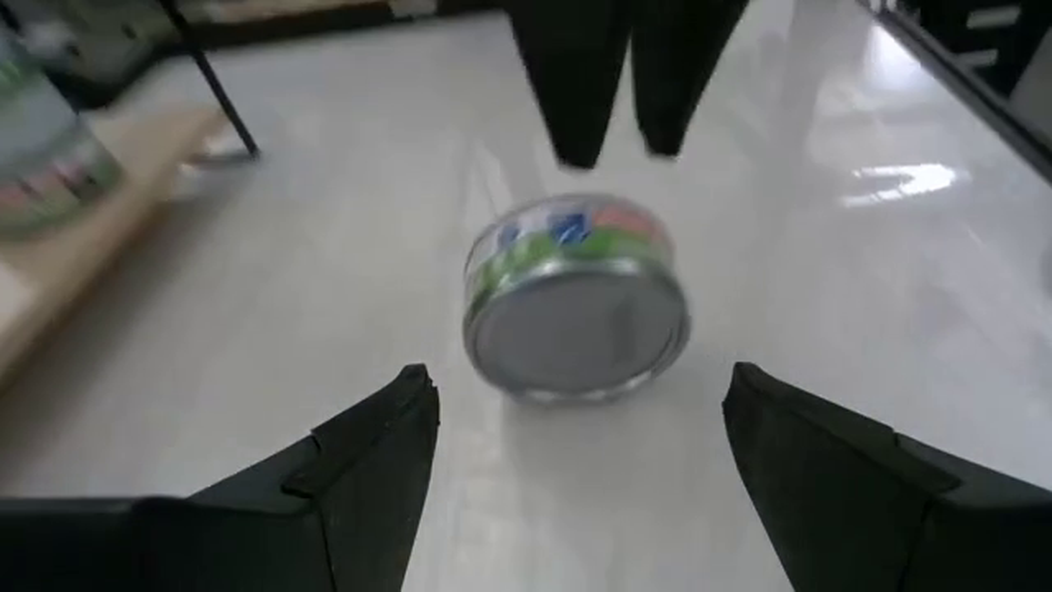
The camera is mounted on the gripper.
1. How wide is the green-labelled tin located at (576,318), so I know how far to open the claw? Use a full sentence.
The span of the green-labelled tin located at (576,318) from edge to edge is 7.5 centimetres.
2. How far back from the lens is the green-labelled tin located at (576,318)? Use a full sentence.
From the look of it, the green-labelled tin located at (576,318) is 18.6 centimetres from the camera.
